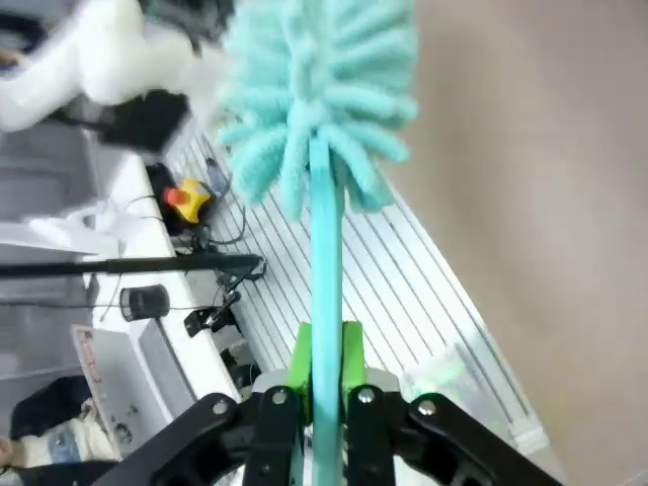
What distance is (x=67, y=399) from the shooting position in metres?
1.326

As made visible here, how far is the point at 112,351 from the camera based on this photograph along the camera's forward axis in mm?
844

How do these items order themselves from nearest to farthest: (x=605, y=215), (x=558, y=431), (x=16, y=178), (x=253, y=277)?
(x=605, y=215) < (x=558, y=431) < (x=253, y=277) < (x=16, y=178)

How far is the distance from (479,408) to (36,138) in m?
3.717

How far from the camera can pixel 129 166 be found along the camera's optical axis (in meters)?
0.916

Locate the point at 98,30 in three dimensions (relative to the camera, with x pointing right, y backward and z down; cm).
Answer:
(-38.9, -46.5, -37.9)

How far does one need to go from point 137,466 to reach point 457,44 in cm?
49.6

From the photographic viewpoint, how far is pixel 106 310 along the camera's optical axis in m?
1.020

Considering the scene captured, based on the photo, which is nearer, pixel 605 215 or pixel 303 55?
pixel 303 55

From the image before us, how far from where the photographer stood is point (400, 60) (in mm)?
116

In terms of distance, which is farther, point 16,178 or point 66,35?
point 16,178

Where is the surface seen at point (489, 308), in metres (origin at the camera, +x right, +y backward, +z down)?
(0.189, -0.385, 0.066)

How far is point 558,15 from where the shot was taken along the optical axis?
1.018ft

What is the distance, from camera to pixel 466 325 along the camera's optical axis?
53.6cm

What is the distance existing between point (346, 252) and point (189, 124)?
0.593 m

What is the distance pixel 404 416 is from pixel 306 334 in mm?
51

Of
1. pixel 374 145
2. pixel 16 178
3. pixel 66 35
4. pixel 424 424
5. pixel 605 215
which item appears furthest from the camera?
pixel 16 178

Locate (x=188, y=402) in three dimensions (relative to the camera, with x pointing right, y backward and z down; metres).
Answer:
(-0.316, -0.769, 0.357)

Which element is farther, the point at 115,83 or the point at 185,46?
the point at 185,46

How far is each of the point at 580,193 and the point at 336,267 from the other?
0.346 m

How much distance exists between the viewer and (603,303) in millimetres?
310

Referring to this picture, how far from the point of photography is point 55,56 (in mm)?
475

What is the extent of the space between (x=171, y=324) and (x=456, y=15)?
83.2 cm
